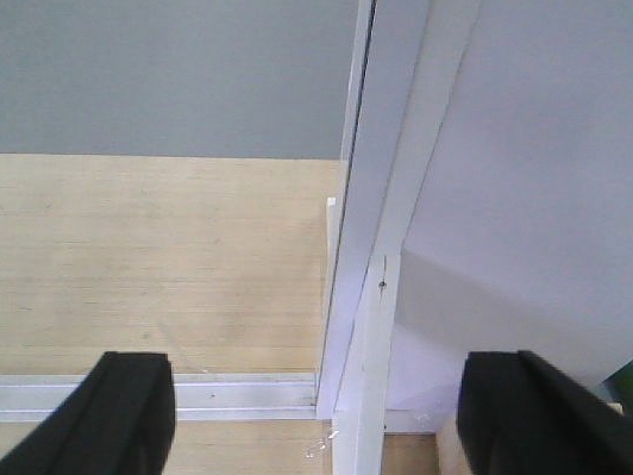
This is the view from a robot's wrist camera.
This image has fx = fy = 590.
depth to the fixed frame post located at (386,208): 19.3in
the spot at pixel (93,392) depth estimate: 4.1in
